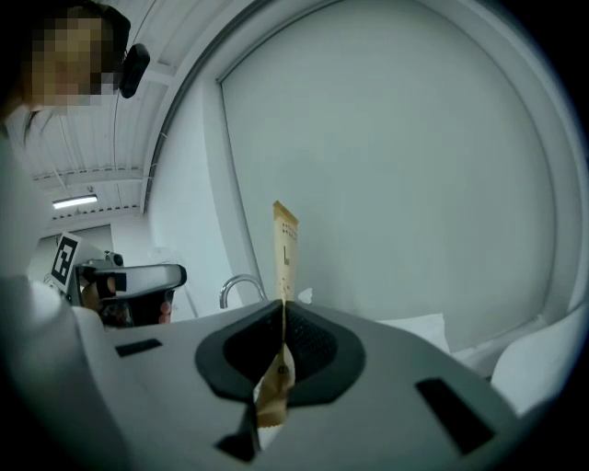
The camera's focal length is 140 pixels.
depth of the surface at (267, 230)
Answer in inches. 25.5 inches.
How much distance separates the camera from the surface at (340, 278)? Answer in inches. 19.4 inches.
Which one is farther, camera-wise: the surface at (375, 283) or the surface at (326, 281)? The surface at (326, 281).
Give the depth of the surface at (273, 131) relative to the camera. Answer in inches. 21.5 inches.
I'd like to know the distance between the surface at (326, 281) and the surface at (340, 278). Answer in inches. 2.5 inches.
